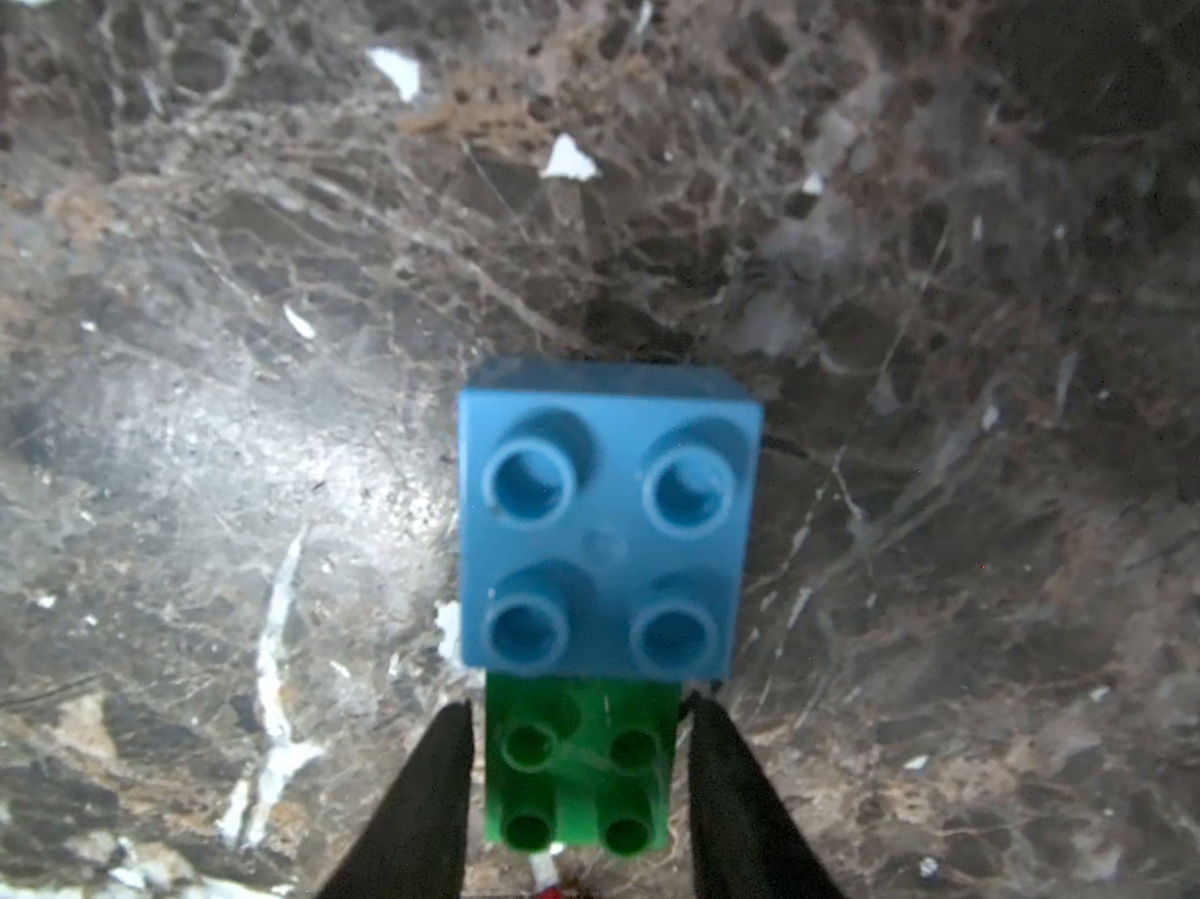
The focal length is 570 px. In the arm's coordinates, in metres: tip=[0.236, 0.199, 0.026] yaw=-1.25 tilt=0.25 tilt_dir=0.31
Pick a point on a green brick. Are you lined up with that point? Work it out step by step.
Green brick: pixel (612, 798)
Spot straight below the gripper: (577, 730)
Error right in the image ≈ 0.005 m
Error up in the image ≈ -0.004 m
Image right, in the arm's axes = (cos(yaw), sin(yaw)) = (cos(-1.25), sin(-1.25)) = (0.315, -0.949)
Image up, in the arm's axes = (-sin(yaw), cos(yaw)) = (0.949, 0.315)
Move = error right × image right + error up × image up = 0.005 × (0.315, -0.949) + (-0.004) × (0.949, 0.315) = (-0.002, -0.006) m
Target = tip + move = (0.236, 0.199) + (-0.002, -0.006) = (0.234, 0.193) m
Distance to move = √((-0.002)² + (-0.006)²) = 0.006 m
Lined up (within 0.02 m)? 0.006 < 0.02, so yes
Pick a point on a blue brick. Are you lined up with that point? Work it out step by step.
Blue brick: pixel (607, 457)
Spot straight below the gripper: (577, 730)
Error right in the image ≈ 0.002 m
Error up in the image ≈ 0.052 m
Image right, in the arm's axes = (cos(yaw), sin(yaw)) = (cos(-1.25), sin(-1.25)) = (0.315, -0.949)
Image up, in the arm's axes = (-sin(yaw), cos(yaw)) = (0.949, 0.315)
Move = error right × image right + error up × image up = 0.002 × (0.315, -0.949) + 0.052 × (0.949, 0.315) = (0.050, 0.014) m
Target = tip + move = (0.236, 0.199) + (0.050, 0.014) = (0.286, 0.213) m
Distance to move = √(0.050² + 0.014²) = 0.052 m
Lined up (within 0.02 m)? 0.052 ≥ 0.02, so no
